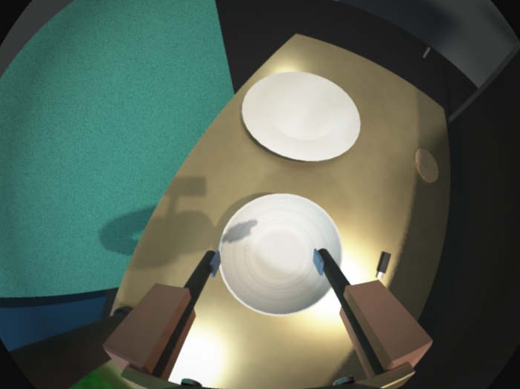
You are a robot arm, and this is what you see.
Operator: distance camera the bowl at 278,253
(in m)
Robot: 0.288 m.
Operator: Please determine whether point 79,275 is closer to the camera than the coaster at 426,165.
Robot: No.
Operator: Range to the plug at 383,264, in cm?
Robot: 26.6 cm.
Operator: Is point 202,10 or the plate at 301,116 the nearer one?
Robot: The plate at 301,116.
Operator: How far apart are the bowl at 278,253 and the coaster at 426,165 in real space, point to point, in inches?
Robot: 16.0 in.
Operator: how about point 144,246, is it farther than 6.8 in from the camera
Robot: Yes.
